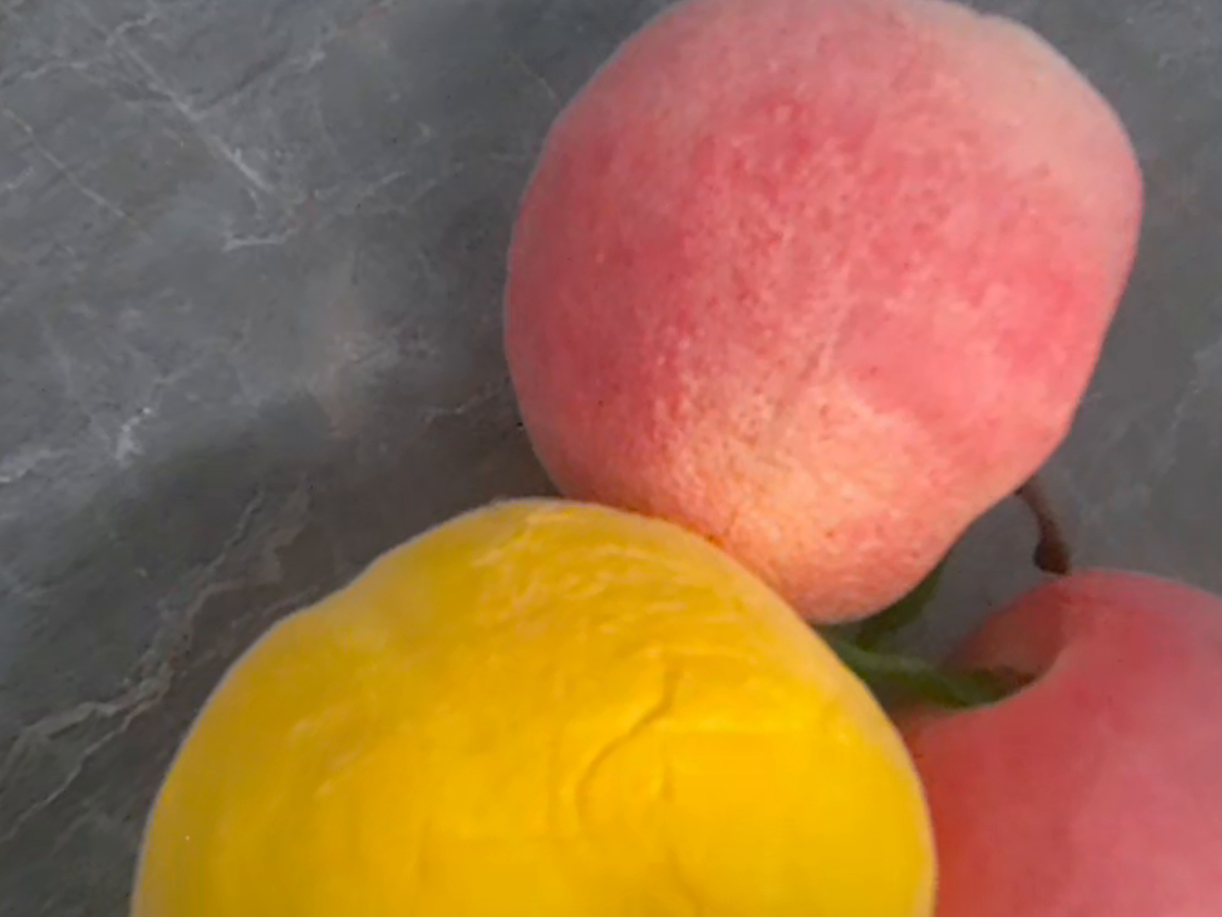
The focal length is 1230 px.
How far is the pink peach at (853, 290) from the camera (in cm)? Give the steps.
Real size ≈ 6.6 cm
Edges: (547, 136), (1077, 403)
Size in pixels = sqrt((1077 - 547)^2 + (403 - 136)^2) = 593 px
Distance from the camera = focal length * real size / size in pixels = 1230 * 6.6 / 593 = 13.7 cm
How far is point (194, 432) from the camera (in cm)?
17.0
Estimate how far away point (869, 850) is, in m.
0.111
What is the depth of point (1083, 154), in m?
0.138
